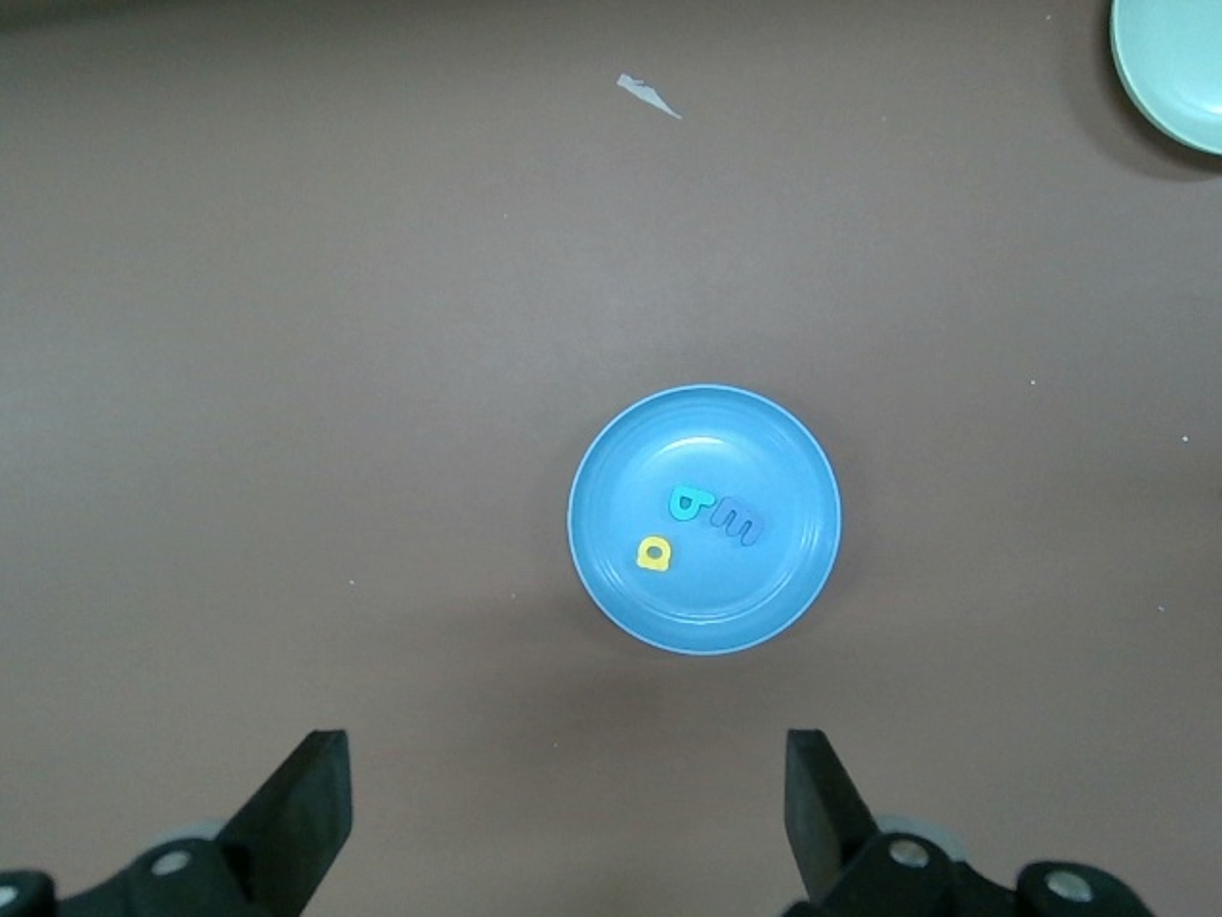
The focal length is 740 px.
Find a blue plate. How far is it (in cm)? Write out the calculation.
Pixel: (707, 497)
Edges: (569, 520), (839, 520)
Apparent size = 839 - 569 = 270 px
Actual size ≈ 19.5 cm
Distance = focal length * actual size / apparent size = 740 * 19.5 / 270 = 53.4 cm
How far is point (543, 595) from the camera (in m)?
0.571
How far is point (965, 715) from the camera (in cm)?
56.4
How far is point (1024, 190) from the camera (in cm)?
54.1
